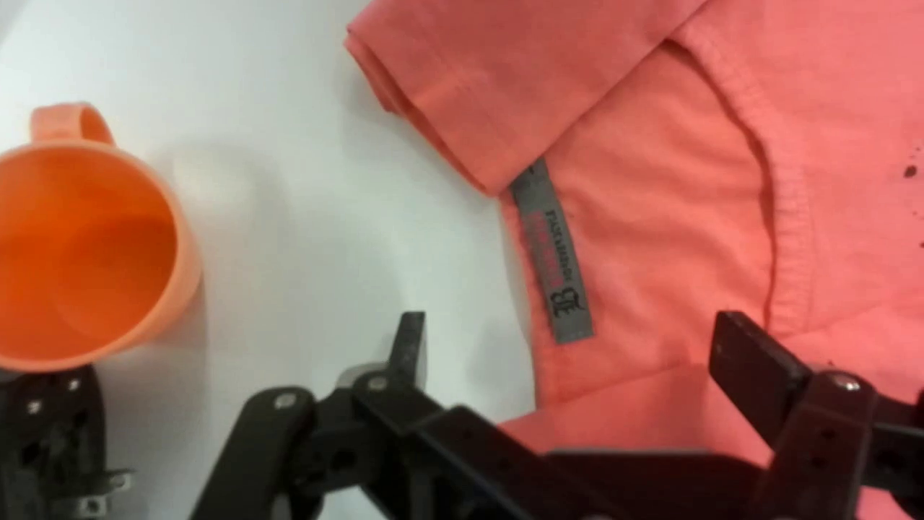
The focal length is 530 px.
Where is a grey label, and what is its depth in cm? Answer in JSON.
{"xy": [550, 243], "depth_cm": 16.6}
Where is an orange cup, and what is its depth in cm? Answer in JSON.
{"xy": [101, 266], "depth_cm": 17.0}
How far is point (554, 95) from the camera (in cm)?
17.0
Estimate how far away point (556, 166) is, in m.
0.177
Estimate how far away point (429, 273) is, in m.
0.179
